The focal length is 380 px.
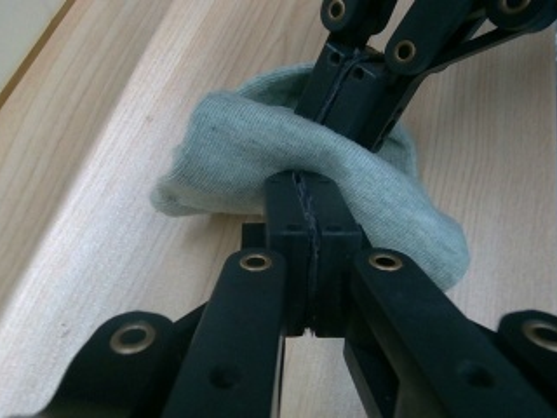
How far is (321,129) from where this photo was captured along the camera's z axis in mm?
88

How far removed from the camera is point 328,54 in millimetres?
100

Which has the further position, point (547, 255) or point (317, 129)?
point (547, 255)

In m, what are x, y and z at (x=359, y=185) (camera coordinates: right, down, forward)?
(0.018, -0.005, 0.087)

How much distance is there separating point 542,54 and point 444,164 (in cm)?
7.9

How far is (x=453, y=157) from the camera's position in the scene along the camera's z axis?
148mm

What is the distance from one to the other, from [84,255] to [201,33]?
0.107 meters

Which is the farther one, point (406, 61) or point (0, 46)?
point (0, 46)

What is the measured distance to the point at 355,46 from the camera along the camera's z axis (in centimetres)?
10.2

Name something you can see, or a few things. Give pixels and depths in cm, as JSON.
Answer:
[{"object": "sock", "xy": [232, 157], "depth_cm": 8.9}]

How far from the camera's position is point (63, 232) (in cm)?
12.9

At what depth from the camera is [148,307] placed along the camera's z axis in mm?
121

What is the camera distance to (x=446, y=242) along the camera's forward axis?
8.7 cm

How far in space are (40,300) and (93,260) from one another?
2.0 centimetres

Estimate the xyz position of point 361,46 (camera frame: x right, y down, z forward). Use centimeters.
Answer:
(2.3, -4.4, 10.4)

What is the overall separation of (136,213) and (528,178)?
0.147 metres

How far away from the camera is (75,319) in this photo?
11.9 centimetres

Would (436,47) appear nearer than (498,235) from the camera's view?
Yes
